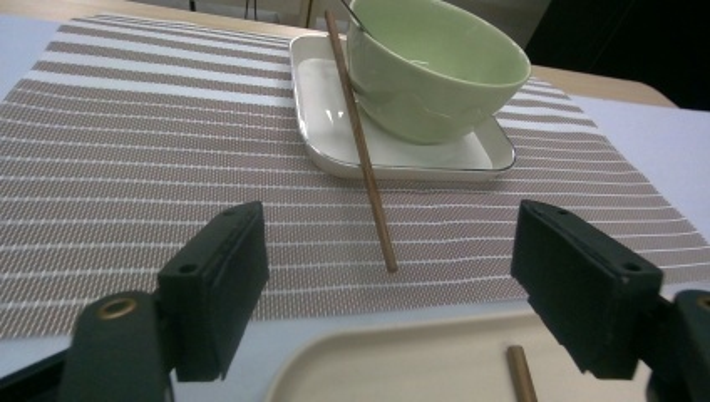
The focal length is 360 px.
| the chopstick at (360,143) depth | 8.3 inches |
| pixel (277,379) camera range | 5.0 inches |
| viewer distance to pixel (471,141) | 10.7 inches |
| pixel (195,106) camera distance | 9.0 inches |
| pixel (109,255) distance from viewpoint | 6.1 inches |
